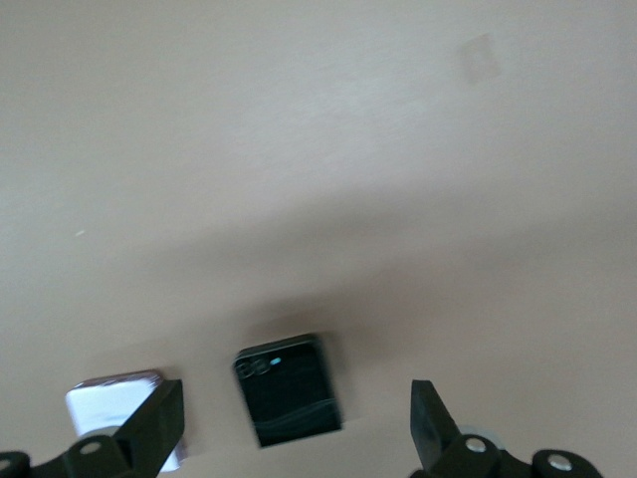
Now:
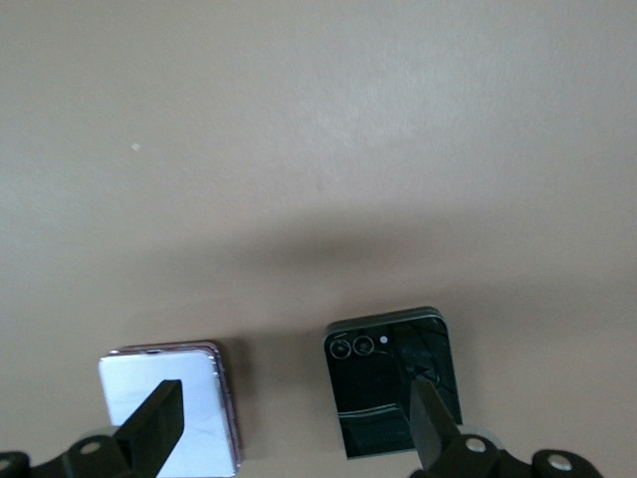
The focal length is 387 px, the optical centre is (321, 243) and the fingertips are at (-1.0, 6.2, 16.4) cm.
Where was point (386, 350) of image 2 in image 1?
[279, 368]
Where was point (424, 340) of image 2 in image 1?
[305, 358]
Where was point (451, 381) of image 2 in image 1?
[329, 387]
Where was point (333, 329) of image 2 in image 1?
[239, 356]
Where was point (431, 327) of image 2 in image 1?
[309, 349]
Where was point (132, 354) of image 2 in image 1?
[93, 385]
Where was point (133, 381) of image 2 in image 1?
[96, 406]
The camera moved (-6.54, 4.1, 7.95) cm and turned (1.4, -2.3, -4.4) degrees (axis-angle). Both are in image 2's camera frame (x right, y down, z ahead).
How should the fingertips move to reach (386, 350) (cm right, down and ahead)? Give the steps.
In image 1: (279, 368)
Lens distortion: small
Corrected for the turn = (279, 368) rotated by (-1.4, 2.3, 4.4) degrees = (285, 375)
Shift in x = 285 - 386 = -101 px
Pixels from centre = 285 - 321 = -36 px
Depth = (focal length * move right - pixels from centre * move ahead) / shift = (387 * (-6.54) - (-36) * 7.95) / (-101) = (-2530.98 - (-286.2)) / (-101) = -2244.78 / (-101) = 22.2 cm
Right of the camera = (x - centre x) * depth / focal length = (386 - 321) * 22.2 / 387 = 3.7 cm
Down from the camera = (y - centre y) * depth / focal length = (350 - 243) * 22.2 / 387 = 6.1 cm
From the fingertips = (right, down, depth) - fingertips = (3.7, 6.1, 22.2) - (-1.0, 6.2, 16.4) = (4.7, -0.1, 5.8) cm
Is that point where the fingertips would close? no
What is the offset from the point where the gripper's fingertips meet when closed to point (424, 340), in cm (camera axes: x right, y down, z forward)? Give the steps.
In image 1: (305, 358)
Lens distortion: small
Corrected for the turn = (305, 358) rotated by (-1.4, 2.3, 4.4) degrees = (311, 367)
Shift in x = 311 - 424 = -113 px
Pixels from centre = 311 - 321 = -10 px
Depth = (focal length * move right - pixels from centre * move ahead) / shift = (387 * (-6.54) - (-10) * 7.95) / (-113) = (-2530.98 - (-79.5)) / (-113) = -2451.48 / (-113) = 21.7 cm
Right of the camera = (x - centre x) * depth / focal length = (424 - 321) * 21.7 / 387 = 5.8 cm
Down from the camera = (y - centre y) * depth / focal length = (340 - 243) * 21.7 / 387 = 5.4 cm
From the fingertips = (right, down, depth) - fingertips = (5.8, 5.4, 21.7) - (-1.0, 6.2, 16.4) = (6.8, -0.8, 5.3) cm
Is that point where the fingertips would close? no
